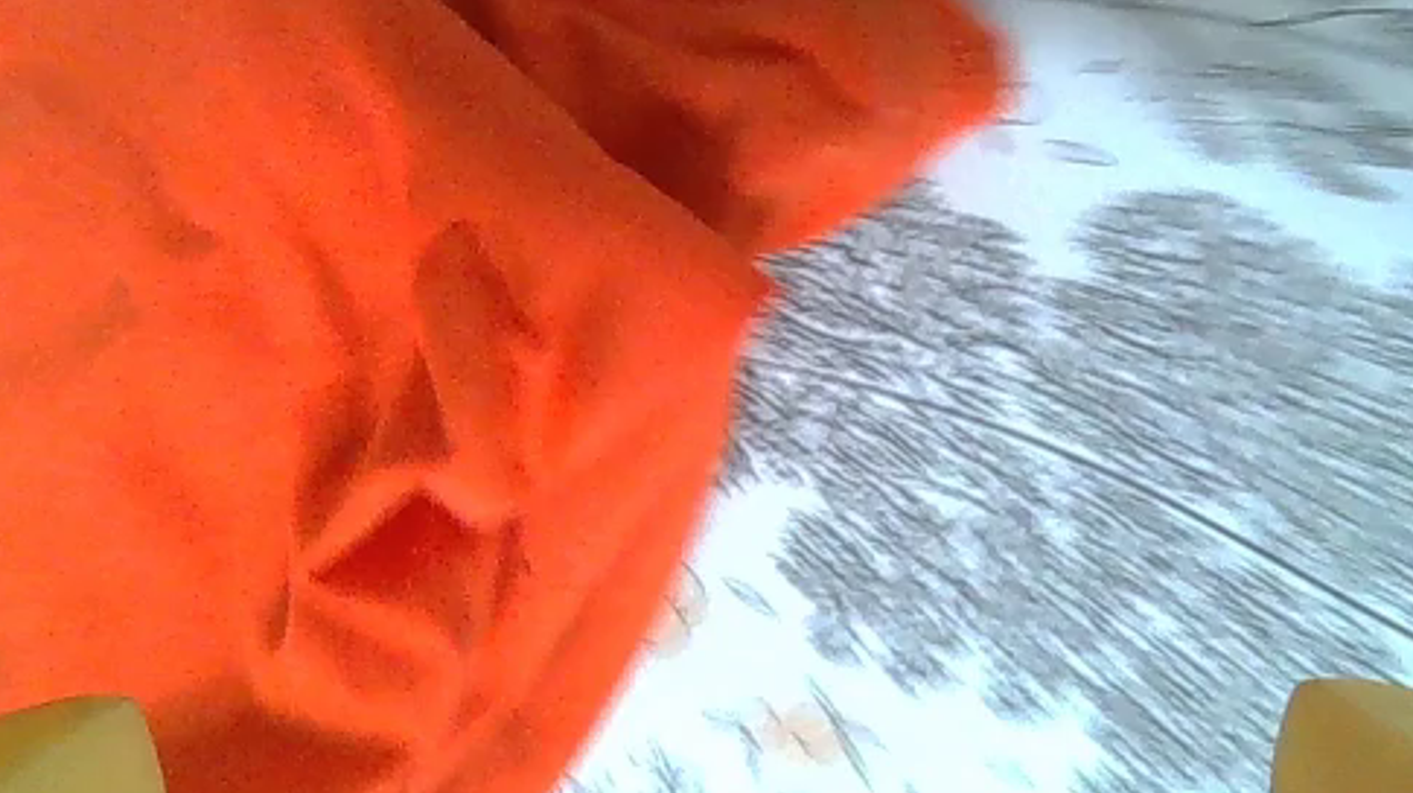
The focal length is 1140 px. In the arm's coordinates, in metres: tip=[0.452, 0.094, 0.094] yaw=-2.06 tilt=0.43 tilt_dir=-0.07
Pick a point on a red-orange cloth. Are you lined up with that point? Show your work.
Red-orange cloth: pixel (263, 208)
Where the gripper would land: (804, 524)
Offset right in the image ≈ -0.062 m
Offset up in the image ≈ 0.046 m
Image right, in the arm's axes = (cos(yaw), sin(yaw)) = (cos(-2.06), sin(-2.06)) = (-0.470, -0.883)
Image up, in the arm's axes = (-sin(yaw), cos(yaw)) = (0.883, -0.470)
Move = offset right · image right + offset up · image up = -0.062 · (-0.470, -0.883) + 0.046 · (0.883, -0.470) = (0.070, 0.033) m
New position = tip + move = (0.452, 0.094) + (0.070, 0.033) = (0.522, 0.127) m
Distance to move = √(0.070² + 0.033²) = 0.077 m
Lined up (within 0.02 m)? 0.077 ≥ 0.02, so no
